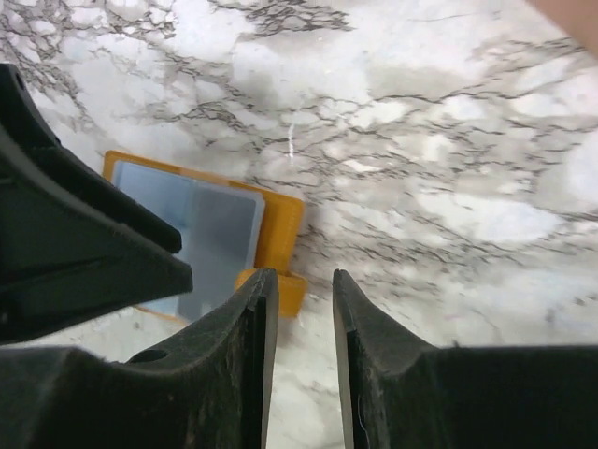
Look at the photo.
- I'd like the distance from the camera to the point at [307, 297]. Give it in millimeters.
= 254
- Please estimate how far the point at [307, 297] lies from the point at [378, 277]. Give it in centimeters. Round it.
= 5
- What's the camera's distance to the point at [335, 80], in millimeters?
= 246
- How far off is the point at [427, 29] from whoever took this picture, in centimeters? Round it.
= 23
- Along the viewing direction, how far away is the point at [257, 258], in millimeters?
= 230
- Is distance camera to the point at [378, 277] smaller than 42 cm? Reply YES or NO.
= YES
